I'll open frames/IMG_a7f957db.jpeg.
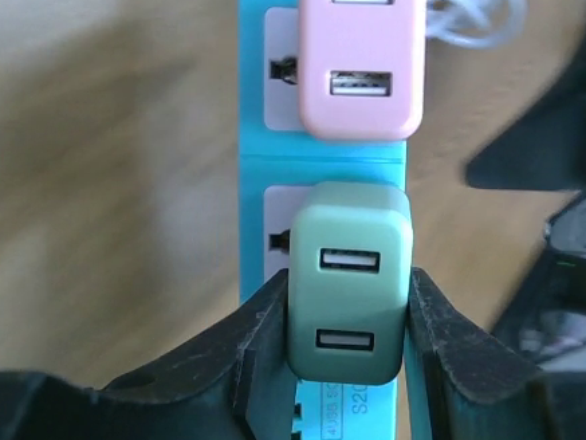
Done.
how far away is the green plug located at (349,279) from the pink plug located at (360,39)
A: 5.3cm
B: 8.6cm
A
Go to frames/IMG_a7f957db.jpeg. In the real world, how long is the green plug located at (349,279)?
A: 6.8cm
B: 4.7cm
B
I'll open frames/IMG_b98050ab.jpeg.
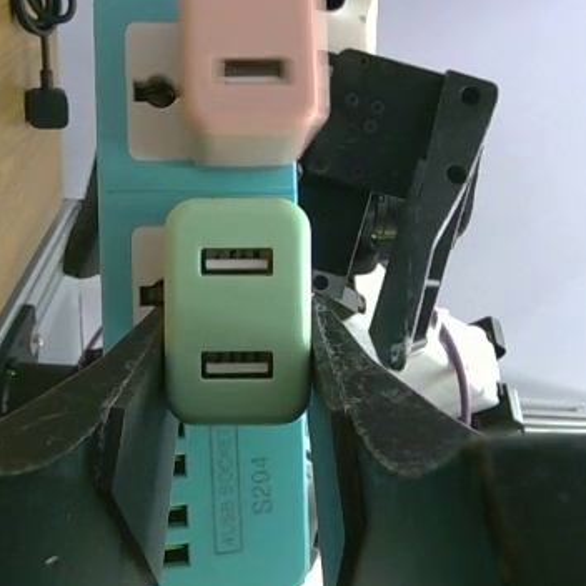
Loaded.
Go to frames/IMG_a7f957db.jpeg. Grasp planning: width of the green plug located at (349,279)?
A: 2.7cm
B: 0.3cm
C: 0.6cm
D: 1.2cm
A
